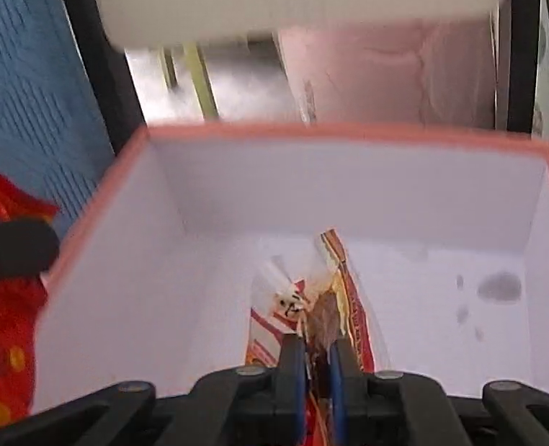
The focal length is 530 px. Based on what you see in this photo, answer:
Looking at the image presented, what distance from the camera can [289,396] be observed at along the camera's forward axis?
94 millimetres

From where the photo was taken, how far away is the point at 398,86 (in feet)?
3.20

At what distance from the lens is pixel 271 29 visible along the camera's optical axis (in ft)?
1.20

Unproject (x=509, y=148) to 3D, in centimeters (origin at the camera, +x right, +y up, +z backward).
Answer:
(16.0, 5.1, -33.7)

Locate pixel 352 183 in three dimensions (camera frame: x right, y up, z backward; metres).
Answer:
(0.058, 0.030, -0.396)

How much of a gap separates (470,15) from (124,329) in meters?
0.34

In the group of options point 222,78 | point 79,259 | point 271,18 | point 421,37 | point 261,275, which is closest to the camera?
point 79,259

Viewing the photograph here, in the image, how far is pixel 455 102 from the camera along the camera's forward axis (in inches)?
39.23

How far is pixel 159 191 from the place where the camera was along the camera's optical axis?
0.41 meters

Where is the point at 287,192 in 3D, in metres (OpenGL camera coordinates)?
(0.010, 0.024, -0.415)

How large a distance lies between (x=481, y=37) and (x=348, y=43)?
267 millimetres

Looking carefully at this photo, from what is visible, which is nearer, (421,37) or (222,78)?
(421,37)

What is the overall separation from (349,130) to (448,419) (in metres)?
0.31

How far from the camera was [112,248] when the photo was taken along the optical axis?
35.2cm

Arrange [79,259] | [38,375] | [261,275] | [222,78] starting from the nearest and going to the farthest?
[38,375] → [79,259] → [261,275] → [222,78]

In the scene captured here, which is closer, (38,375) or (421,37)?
(38,375)

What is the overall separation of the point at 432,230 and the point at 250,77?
117.2 cm

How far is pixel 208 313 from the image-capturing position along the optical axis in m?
0.40

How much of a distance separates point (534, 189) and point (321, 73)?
28.30 inches

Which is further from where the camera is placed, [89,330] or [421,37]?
[421,37]

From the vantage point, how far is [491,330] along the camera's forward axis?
355 mm

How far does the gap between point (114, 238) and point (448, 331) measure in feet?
0.80

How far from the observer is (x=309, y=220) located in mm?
432
